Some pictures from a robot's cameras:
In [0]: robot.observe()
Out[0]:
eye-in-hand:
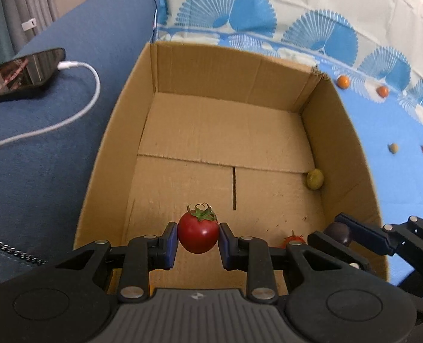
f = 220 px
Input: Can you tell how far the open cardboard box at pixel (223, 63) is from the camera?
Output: 0.307 m
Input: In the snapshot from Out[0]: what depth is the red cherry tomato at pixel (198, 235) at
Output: 0.128 m
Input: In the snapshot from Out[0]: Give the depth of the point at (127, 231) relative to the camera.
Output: 0.240 m
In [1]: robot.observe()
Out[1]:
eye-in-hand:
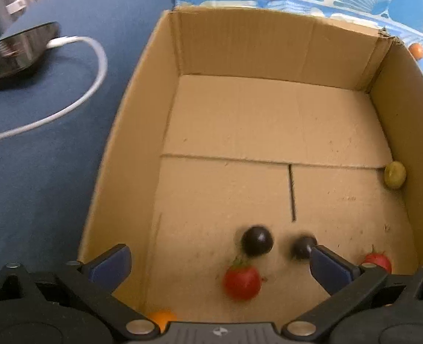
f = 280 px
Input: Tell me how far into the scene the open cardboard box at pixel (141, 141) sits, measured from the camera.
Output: 0.224 m
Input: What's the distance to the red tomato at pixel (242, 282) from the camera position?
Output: 0.191 m
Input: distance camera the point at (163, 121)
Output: 0.284 m
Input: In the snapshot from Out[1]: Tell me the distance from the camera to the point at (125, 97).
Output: 0.188 m
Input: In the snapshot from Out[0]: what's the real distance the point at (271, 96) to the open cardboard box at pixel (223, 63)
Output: 0.101 m
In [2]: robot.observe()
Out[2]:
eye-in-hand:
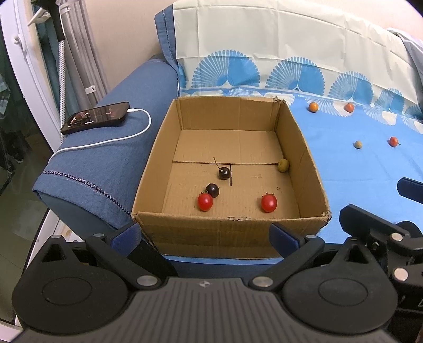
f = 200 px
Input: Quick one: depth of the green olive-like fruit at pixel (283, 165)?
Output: 0.406 m
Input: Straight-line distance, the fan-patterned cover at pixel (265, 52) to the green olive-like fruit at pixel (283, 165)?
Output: 0.505 m
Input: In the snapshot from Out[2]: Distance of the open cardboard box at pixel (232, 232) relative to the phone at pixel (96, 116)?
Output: 0.351 m
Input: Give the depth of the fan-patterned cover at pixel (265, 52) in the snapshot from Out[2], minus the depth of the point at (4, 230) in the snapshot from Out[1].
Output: 0.491 m
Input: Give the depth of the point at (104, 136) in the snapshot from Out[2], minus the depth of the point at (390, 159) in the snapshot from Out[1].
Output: 0.067 m
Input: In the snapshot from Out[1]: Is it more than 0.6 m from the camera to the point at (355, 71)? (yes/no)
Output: no
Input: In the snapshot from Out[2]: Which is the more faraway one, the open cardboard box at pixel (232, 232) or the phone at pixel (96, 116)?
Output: the phone
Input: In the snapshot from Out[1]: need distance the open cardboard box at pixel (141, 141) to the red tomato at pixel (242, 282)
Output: 0.138 m
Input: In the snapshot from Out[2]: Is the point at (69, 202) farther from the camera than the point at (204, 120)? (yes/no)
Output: no
